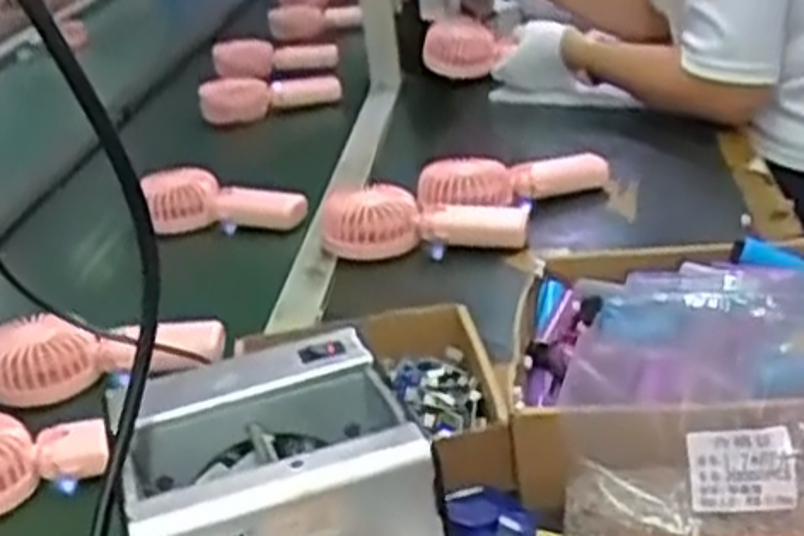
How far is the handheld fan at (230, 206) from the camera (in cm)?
113.2
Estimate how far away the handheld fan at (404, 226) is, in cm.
97.5
